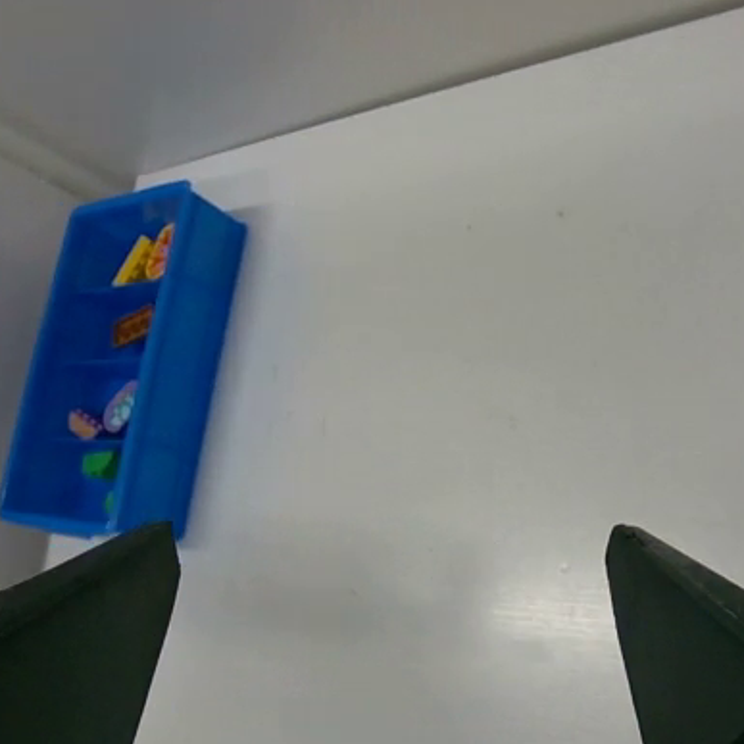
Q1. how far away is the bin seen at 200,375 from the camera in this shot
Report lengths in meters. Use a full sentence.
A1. The camera is separated from the bin seen at 200,375 by 0.739 m.

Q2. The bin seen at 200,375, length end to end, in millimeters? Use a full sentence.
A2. Lengthwise, the bin seen at 200,375 comes in at around 354 mm.

